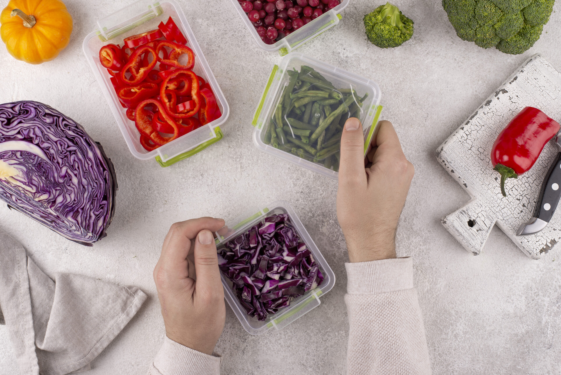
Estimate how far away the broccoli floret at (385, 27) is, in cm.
87.7
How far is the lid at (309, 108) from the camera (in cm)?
86.2
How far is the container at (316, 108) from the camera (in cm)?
86.2
